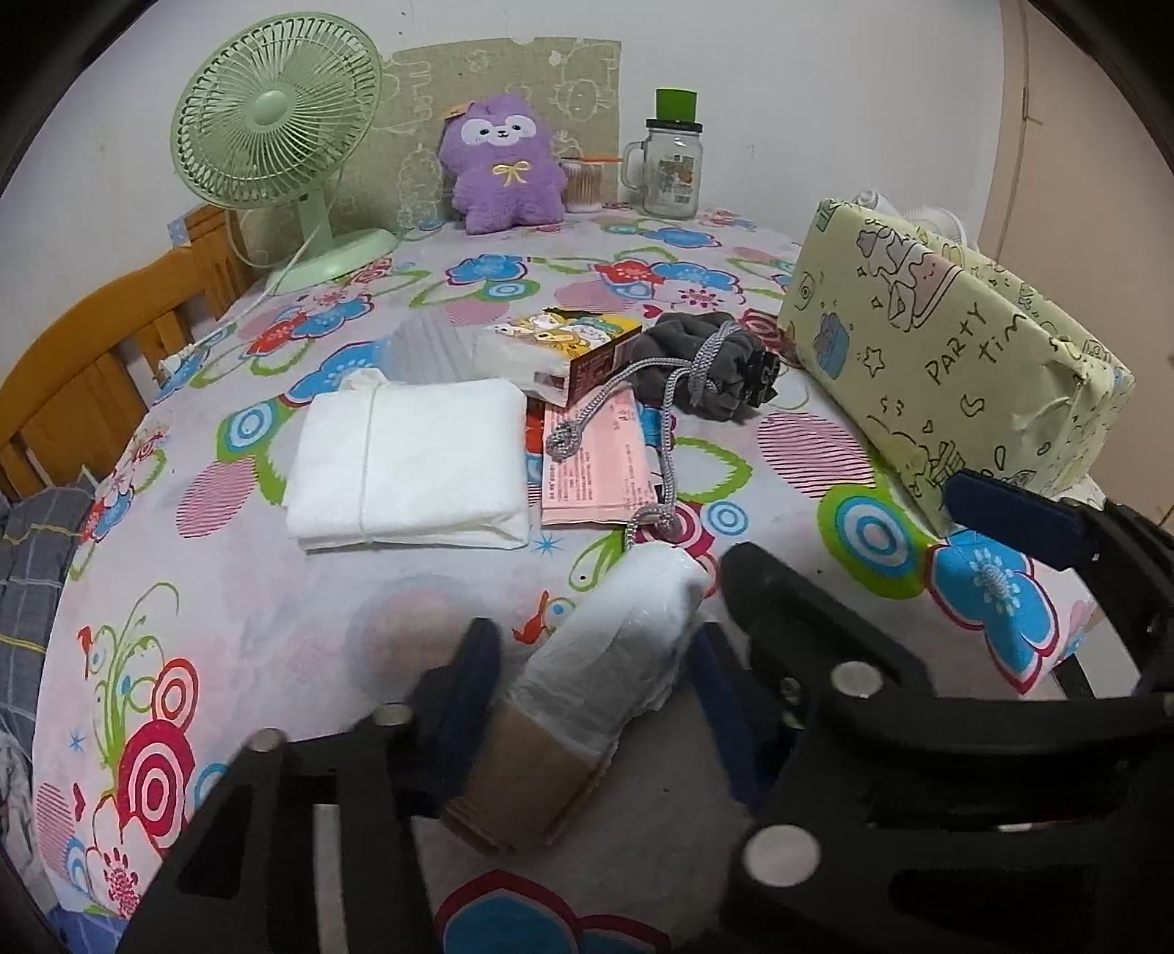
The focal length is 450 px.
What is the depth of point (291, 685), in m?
0.113
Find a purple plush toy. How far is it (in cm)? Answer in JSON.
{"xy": [499, 153], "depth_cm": 39.1}
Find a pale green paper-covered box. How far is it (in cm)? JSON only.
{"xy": [952, 362], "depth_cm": 12.4}
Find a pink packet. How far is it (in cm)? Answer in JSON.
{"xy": [605, 481], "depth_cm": 15.9}
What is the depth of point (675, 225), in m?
0.469
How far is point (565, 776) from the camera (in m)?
0.092
